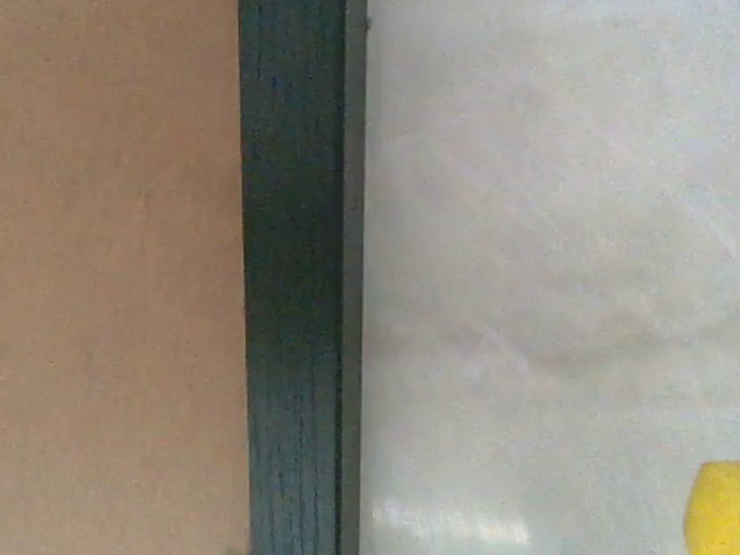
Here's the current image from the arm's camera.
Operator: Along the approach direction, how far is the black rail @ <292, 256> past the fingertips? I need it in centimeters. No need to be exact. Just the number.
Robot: 5
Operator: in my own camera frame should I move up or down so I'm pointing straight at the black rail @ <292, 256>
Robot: up
